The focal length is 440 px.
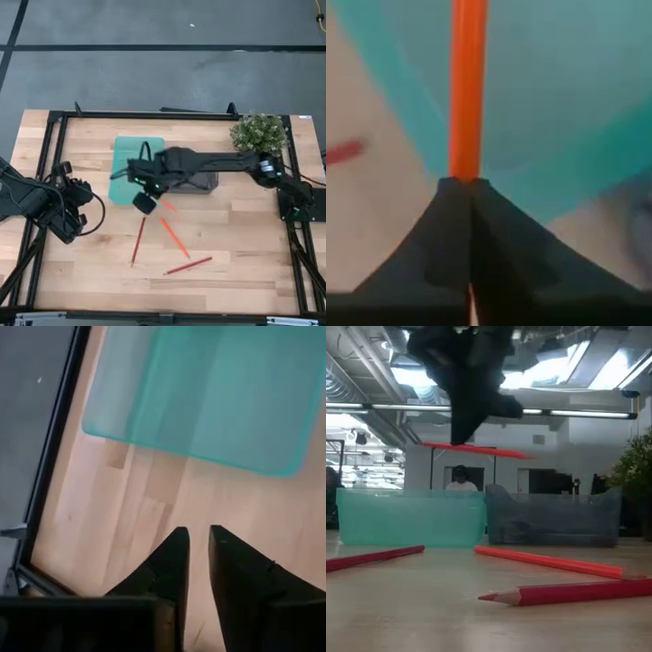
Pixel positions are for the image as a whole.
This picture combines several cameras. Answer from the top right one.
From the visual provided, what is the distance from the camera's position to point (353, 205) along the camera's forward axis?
23.8 cm

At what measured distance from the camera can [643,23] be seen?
0.224 m

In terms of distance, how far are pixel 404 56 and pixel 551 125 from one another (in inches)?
3.33

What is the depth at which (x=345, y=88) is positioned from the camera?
0.227 metres

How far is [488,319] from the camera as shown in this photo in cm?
8.5

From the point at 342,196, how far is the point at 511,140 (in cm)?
9.8

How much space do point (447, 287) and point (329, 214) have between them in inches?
7.74

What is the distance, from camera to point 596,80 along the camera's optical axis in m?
0.228

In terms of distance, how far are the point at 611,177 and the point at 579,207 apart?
2.3cm

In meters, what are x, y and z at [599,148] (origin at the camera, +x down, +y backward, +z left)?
(-0.008, -0.235, -0.055)

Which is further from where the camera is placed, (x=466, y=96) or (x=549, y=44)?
(x=549, y=44)

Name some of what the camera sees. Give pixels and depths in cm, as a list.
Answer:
- pen (468, 41): 9.6 cm
- teal tray (641, 14): 22.3 cm

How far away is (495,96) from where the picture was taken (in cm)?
22.9

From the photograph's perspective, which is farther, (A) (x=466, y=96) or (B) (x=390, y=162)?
(B) (x=390, y=162)

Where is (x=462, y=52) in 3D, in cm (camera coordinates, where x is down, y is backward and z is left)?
(-2.5, -9.7, 0.6)

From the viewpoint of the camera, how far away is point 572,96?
0.754 ft

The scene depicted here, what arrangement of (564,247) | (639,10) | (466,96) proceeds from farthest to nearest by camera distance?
(639,10)
(466,96)
(564,247)

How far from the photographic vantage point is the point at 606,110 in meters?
0.231
